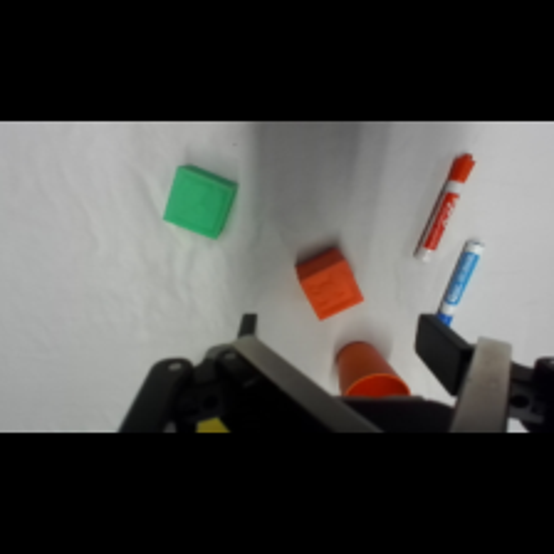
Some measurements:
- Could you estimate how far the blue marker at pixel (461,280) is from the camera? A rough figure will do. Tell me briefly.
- Estimated at 38 centimeters.
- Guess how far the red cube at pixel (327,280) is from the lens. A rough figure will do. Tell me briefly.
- Estimated at 33 centimeters.
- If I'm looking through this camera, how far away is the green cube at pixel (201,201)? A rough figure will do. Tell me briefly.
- 30 centimeters from the camera.
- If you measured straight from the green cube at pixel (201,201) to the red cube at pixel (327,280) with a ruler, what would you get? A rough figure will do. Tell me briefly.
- Around 16 centimeters, point to point.
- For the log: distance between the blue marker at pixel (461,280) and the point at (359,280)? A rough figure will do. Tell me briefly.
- It's about 13 centimeters.
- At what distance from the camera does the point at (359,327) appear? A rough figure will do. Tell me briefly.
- Maybe 41 centimeters.
